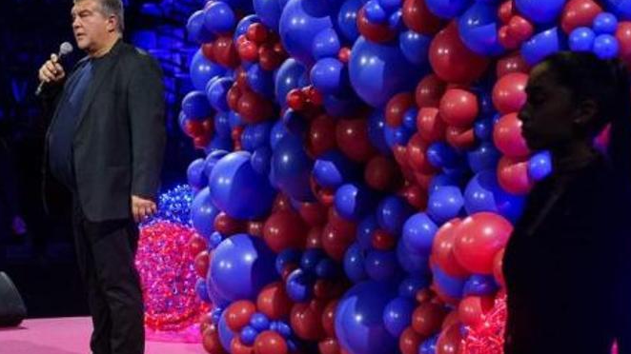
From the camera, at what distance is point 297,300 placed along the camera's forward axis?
215 inches

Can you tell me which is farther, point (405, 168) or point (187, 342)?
point (187, 342)

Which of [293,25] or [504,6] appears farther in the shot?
[293,25]

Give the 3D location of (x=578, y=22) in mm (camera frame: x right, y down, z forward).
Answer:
(755, -446, 4064)

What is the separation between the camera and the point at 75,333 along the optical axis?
658cm

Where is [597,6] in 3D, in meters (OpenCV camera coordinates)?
(0.81, -0.49, 4.07)

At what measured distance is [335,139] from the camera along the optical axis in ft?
16.9

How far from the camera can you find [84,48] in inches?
182

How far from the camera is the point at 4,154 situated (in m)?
7.36

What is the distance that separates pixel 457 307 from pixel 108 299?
1.14 meters

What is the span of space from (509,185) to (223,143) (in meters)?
2.28

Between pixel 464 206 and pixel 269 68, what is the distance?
1.42 m

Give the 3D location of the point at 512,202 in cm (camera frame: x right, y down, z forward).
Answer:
(59, 8, 421)

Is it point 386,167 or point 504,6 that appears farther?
point 386,167

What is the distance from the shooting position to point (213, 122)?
6.31 m

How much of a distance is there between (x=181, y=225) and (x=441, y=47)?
2534 mm

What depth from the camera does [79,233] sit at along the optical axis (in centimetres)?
471

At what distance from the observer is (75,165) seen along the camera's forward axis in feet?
15.0

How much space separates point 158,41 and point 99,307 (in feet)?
36.8

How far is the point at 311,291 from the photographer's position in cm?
543

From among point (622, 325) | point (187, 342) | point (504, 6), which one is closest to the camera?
point (622, 325)

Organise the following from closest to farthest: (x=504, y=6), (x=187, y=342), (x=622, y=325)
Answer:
(x=622, y=325) < (x=504, y=6) < (x=187, y=342)

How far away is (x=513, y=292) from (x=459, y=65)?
2016 mm
